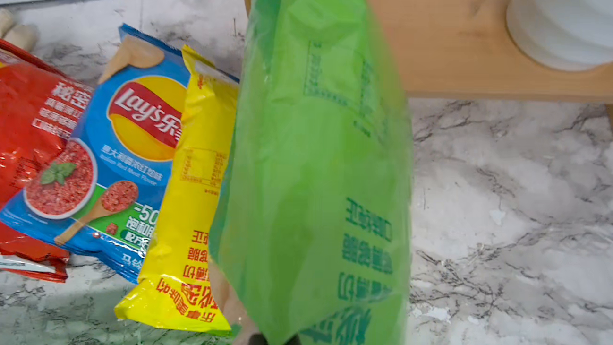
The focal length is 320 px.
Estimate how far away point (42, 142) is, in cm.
28.9
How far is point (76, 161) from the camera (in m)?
0.26
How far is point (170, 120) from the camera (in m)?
0.29
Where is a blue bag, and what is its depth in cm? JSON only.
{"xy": [90, 204], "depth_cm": 25.9}
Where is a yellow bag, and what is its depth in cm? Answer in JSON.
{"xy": [169, 300], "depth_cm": 22.3}
